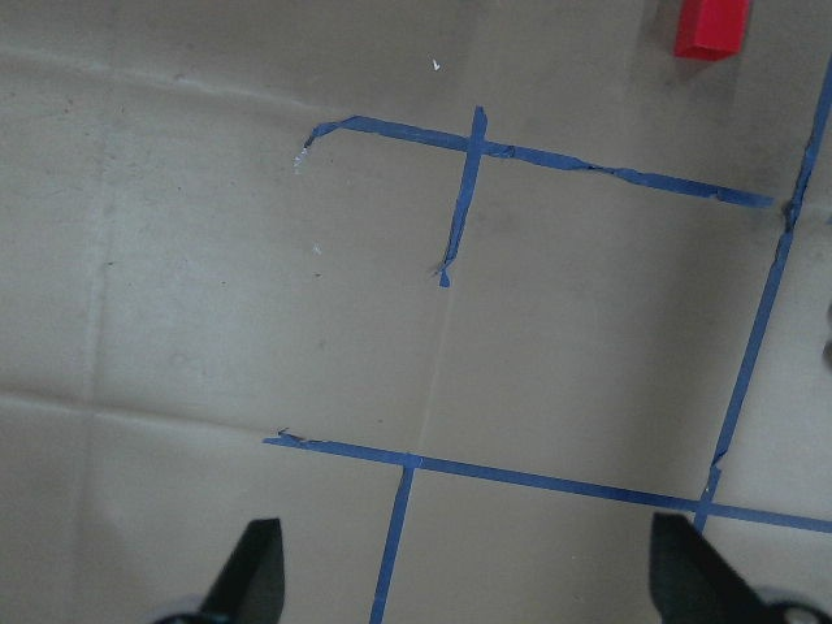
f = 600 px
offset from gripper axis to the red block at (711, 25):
Right: 173 mm, up: 214 mm
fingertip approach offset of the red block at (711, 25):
248 mm
